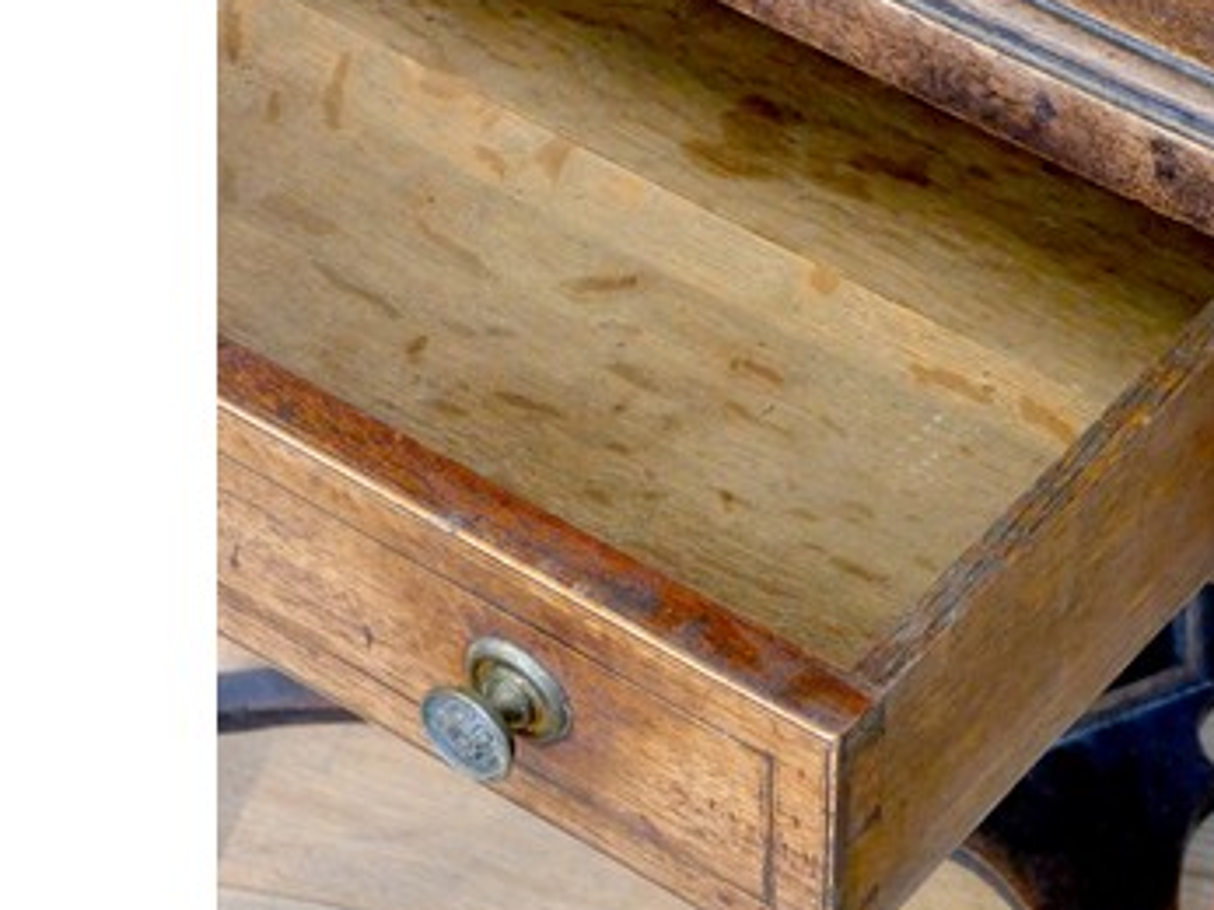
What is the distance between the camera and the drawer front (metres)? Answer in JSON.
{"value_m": 1.26}
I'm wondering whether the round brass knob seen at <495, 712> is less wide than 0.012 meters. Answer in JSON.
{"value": false}
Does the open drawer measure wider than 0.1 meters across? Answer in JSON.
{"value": true}
